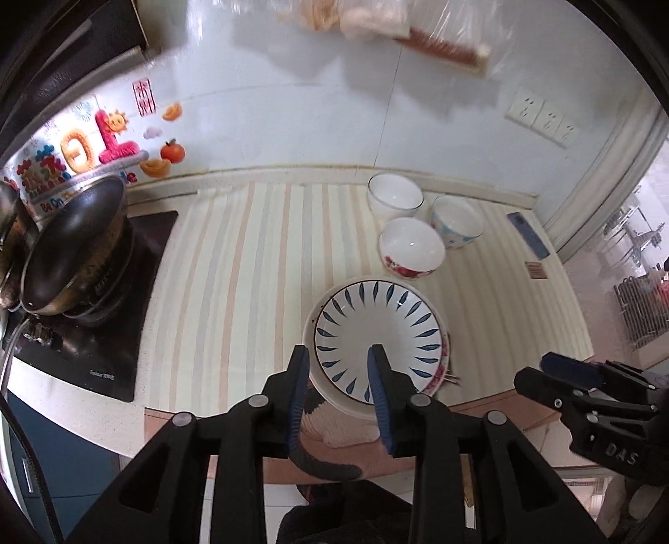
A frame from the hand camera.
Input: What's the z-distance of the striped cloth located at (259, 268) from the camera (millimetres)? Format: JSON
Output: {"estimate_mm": 419}
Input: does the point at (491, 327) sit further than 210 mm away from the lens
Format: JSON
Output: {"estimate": true}
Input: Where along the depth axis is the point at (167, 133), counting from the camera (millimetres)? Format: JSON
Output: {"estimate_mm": 369}
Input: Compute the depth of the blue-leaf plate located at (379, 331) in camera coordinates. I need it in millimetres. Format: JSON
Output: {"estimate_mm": 369}
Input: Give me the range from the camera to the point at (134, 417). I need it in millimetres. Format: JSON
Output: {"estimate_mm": 266}
